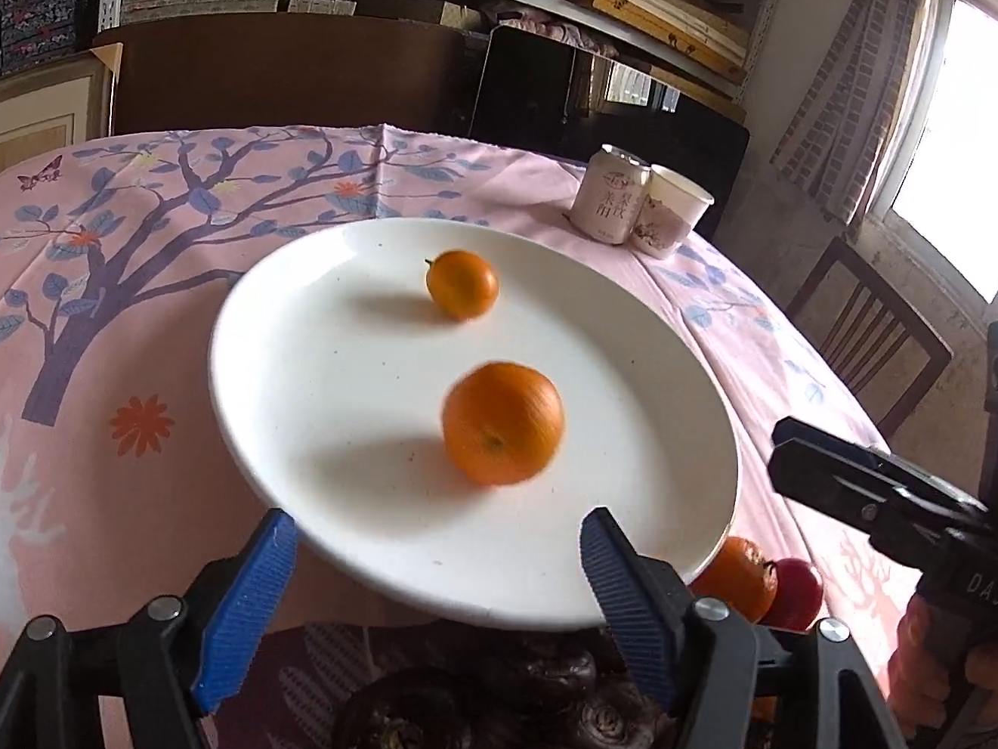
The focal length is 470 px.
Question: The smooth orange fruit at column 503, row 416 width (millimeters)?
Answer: roughly 45 mm

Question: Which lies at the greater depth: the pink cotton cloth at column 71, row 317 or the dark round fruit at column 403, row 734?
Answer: The pink cotton cloth, it's more distant.

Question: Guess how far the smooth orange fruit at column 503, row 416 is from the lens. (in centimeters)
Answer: 16 cm, roughly.

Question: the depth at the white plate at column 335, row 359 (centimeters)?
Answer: 22 cm, roughly.

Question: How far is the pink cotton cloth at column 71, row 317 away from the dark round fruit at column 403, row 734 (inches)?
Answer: About 10 in, straight-line.

